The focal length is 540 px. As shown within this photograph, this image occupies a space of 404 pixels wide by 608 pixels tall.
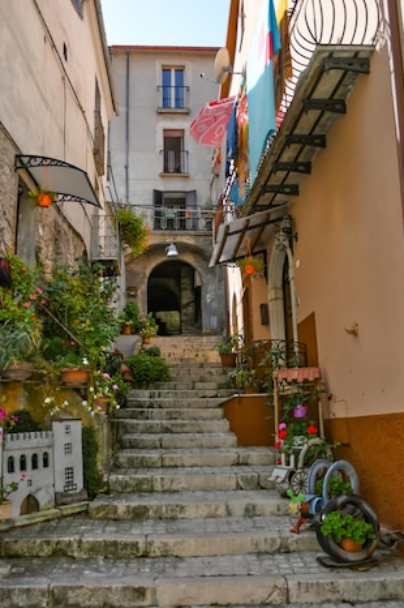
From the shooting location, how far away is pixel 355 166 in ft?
17.9

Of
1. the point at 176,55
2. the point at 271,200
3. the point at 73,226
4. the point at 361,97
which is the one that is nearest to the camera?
the point at 361,97

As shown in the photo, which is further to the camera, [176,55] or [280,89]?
[176,55]

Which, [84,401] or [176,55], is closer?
[84,401]

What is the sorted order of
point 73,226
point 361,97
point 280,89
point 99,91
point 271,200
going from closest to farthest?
1. point 361,97
2. point 280,89
3. point 271,200
4. point 73,226
5. point 99,91

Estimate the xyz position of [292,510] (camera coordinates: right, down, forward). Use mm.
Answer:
(895, 2047, 5346)

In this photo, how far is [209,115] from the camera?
10807mm

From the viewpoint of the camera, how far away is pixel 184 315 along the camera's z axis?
2289 centimetres

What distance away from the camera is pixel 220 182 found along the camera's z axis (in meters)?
17.0

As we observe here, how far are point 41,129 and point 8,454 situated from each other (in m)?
4.82

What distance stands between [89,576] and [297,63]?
5.82m

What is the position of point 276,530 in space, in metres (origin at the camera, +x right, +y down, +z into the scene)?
(0.70, 2.12, 5.04)

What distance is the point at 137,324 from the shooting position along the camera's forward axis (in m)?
13.9

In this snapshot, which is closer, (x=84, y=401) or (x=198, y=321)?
(x=84, y=401)

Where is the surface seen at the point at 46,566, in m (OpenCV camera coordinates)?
(-1.31, 2.21, 4.46)

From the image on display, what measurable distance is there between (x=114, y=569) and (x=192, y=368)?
6.35 metres

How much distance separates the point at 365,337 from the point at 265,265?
4.69 meters

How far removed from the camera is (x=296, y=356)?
23.1 feet

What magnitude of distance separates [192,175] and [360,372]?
17088mm

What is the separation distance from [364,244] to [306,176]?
2174 millimetres

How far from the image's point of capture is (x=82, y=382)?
19.7ft

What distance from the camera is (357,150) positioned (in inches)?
212

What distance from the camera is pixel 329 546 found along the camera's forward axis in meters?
4.41
